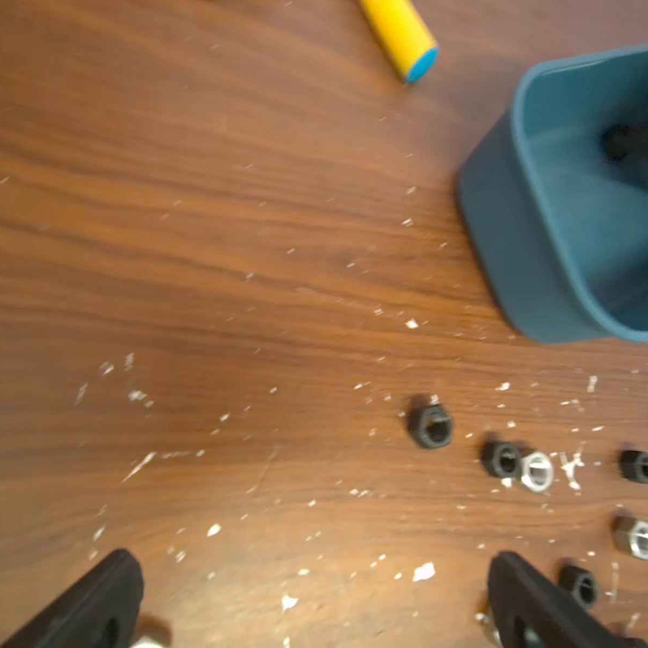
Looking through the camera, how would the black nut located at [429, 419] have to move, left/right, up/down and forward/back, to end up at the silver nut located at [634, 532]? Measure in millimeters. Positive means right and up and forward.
[+152, -77, +25]
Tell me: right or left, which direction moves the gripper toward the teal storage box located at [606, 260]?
right
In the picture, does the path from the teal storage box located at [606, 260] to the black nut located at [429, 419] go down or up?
down
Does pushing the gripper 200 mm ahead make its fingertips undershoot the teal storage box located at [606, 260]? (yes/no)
yes
